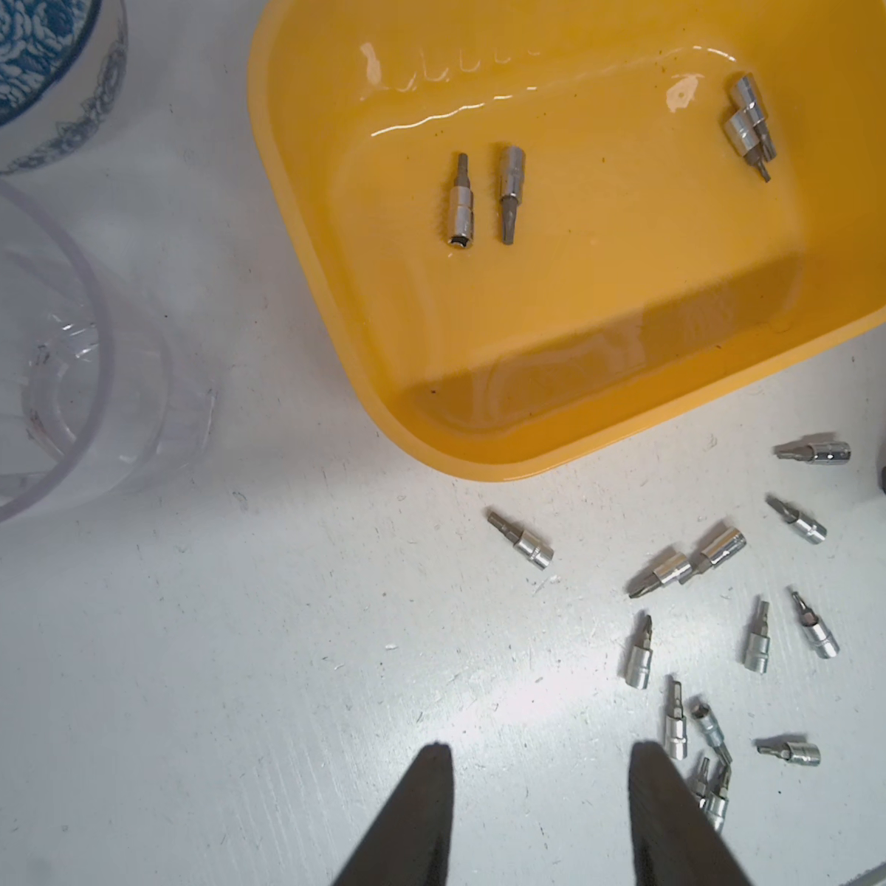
Lateral shift needed to align the end effector with the shallow yellow plastic storage box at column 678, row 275? [cm]
Roughly 9.2 cm right for the shallow yellow plastic storage box.
How far ahead along the tool axis is the shallow yellow plastic storage box from the TCP? [cm]
Around 20.3 cm forward.
Up-down offset from the TCP line to the shallow yellow plastic storage box, per the wrist camera? [cm]
5.3 cm up relative to the gripper axis.
